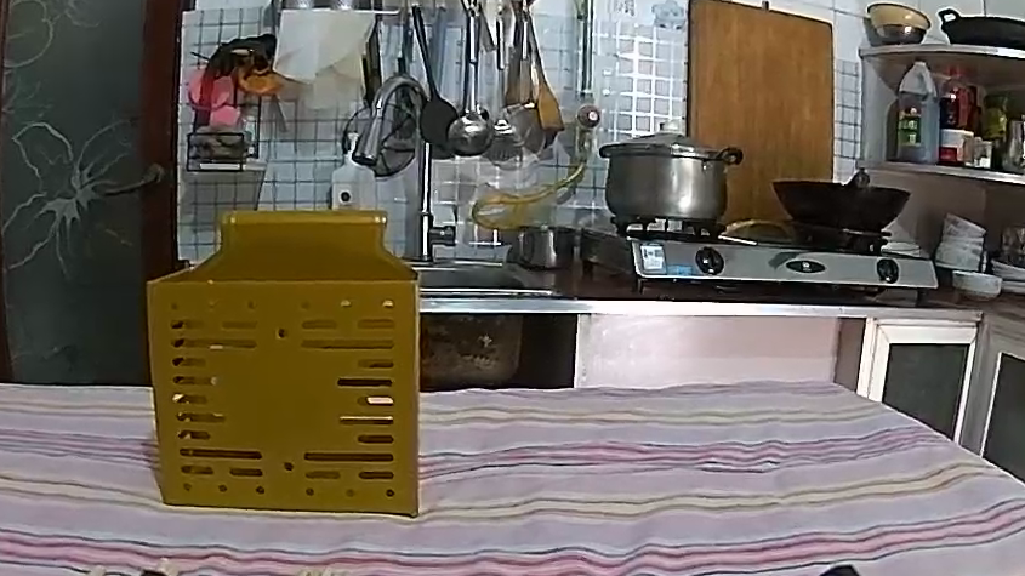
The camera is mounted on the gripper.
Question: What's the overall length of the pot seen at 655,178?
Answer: 235 mm

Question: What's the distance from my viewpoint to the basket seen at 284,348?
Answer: 388 mm

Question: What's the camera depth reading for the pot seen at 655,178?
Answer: 1359 mm

